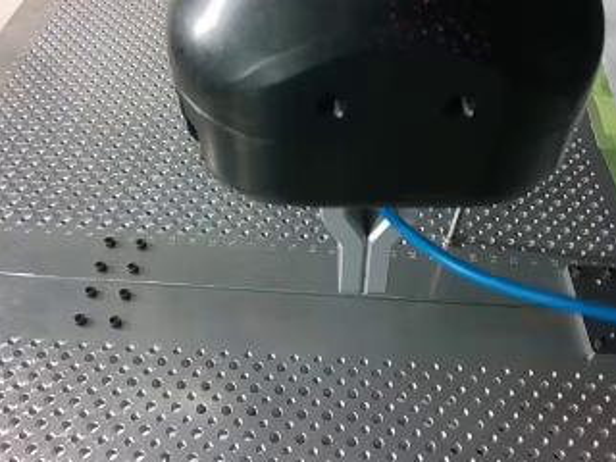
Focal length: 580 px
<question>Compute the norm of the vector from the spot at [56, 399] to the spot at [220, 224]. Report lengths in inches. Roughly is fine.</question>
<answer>9 in</answer>
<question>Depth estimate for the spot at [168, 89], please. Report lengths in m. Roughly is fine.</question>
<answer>0.75 m</answer>
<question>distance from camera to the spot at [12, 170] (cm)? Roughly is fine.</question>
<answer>64 cm</answer>
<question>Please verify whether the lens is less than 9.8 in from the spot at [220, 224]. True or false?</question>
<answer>False</answer>
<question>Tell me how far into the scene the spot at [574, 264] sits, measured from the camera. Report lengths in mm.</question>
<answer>568 mm</answer>
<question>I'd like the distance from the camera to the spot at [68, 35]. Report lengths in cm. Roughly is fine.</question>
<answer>83 cm</answer>
